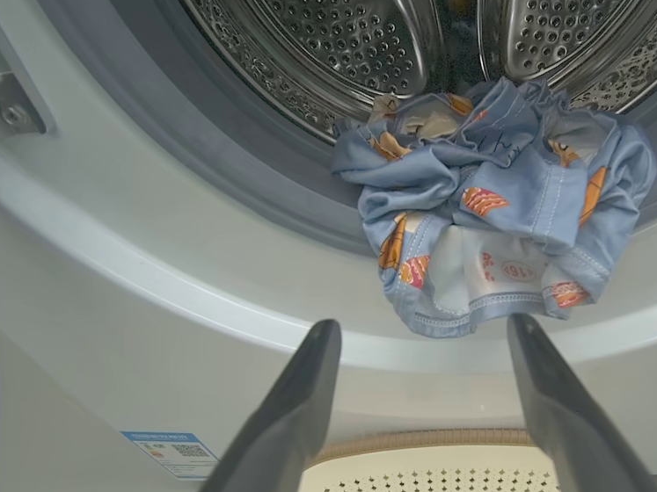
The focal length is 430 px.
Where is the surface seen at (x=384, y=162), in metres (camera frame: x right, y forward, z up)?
(0.030, 0.229, 0.044)

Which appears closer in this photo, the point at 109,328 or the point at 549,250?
the point at 549,250

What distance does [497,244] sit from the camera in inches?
7.75

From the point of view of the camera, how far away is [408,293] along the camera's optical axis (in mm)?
208

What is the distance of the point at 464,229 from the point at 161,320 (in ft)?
0.616

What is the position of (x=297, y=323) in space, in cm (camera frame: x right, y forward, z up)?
(-1.9, 28.8, -5.0)

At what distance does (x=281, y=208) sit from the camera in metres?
0.238

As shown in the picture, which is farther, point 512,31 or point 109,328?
point 512,31

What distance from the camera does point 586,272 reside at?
17.8cm

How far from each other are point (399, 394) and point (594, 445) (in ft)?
0.821

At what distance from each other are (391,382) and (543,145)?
0.599 feet

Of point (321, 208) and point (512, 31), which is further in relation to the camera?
point (512, 31)

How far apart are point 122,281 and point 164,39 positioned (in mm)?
131

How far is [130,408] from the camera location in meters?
0.367

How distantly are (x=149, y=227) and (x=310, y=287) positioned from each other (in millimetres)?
94

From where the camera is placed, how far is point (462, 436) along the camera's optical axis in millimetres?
322

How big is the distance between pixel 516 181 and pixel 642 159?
0.058m

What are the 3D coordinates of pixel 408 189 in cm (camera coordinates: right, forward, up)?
(4.1, 22.0, 2.9)

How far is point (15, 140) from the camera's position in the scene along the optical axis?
0.776 ft

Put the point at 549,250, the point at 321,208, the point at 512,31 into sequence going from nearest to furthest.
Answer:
the point at 549,250
the point at 321,208
the point at 512,31

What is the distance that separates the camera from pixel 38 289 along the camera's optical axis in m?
0.281

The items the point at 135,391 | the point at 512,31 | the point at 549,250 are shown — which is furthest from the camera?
the point at 512,31

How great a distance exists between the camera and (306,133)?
0.287 m
